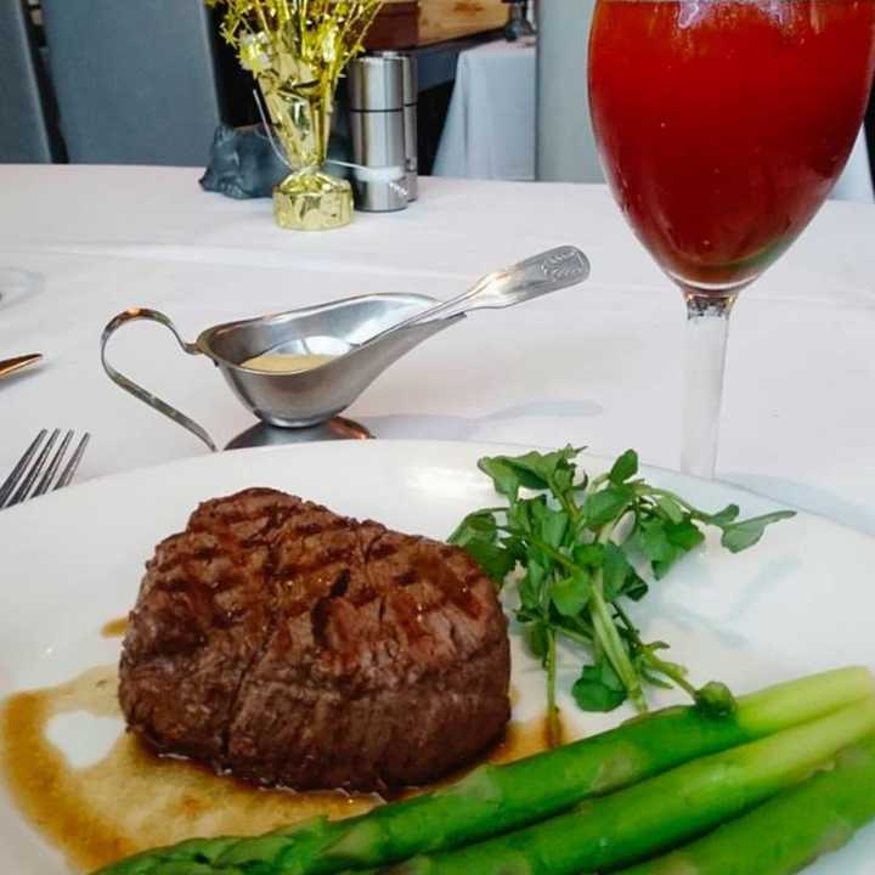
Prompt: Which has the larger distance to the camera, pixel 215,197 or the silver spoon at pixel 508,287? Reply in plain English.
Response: That would be pixel 215,197.

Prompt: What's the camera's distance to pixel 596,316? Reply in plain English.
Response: Close to 95.4 centimetres.

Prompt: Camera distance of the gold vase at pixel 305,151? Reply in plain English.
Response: It's roughly 118.1 centimetres from the lens.

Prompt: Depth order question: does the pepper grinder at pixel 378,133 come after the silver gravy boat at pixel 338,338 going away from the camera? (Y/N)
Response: Y

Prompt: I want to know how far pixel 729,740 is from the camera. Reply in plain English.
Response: That's 58.5 centimetres.

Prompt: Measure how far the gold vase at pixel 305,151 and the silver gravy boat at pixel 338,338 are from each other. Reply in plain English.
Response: About 36.9 centimetres.

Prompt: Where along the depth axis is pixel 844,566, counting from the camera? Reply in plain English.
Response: 66.6 centimetres.

